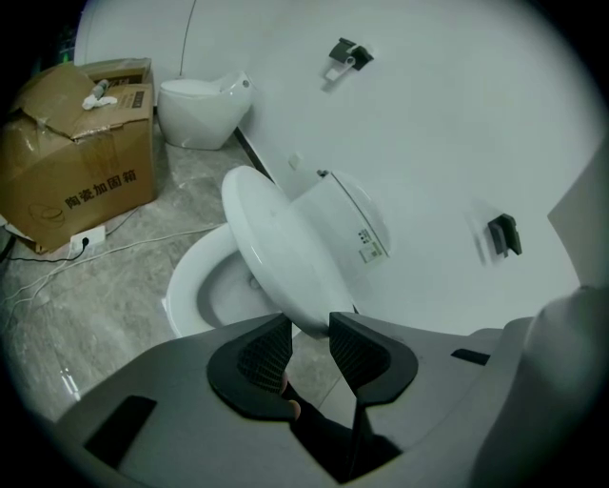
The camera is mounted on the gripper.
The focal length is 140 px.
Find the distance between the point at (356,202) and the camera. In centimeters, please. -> 46.7
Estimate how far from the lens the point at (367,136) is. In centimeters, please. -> 58.5
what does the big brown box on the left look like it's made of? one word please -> cardboard
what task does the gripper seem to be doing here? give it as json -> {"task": "moving the toilet lid"}
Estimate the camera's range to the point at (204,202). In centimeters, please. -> 74.1
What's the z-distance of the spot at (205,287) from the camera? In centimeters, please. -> 30.6
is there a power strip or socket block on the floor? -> yes, there's a white one on the floor with a black cord going to it.
